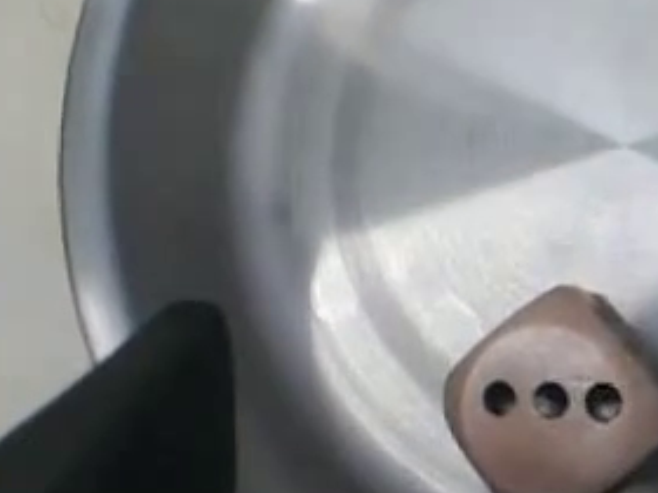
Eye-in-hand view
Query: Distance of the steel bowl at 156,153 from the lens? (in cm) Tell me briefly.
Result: 20.5 centimeters from the camera.
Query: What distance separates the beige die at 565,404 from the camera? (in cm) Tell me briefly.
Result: Depth: 18.2 centimeters.
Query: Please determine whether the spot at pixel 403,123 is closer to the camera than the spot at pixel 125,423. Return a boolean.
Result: False
